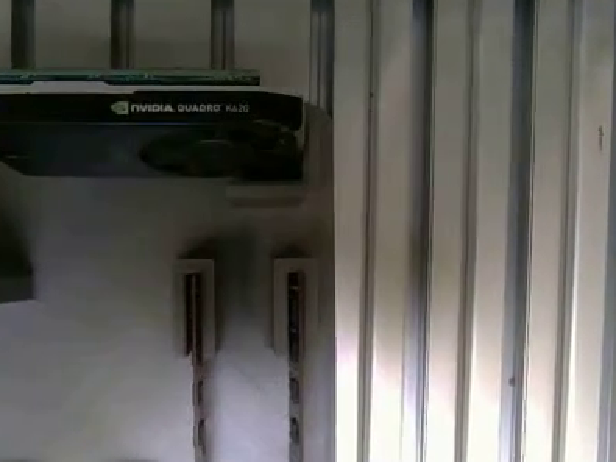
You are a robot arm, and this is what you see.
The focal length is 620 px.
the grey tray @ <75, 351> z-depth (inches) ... 9.0
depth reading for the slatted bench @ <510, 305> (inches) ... 9.8
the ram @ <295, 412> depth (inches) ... 9.1
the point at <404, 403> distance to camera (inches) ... 9.6
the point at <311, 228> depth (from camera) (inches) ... 9.4
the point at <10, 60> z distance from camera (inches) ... 9.4
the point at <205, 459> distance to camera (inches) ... 9.1
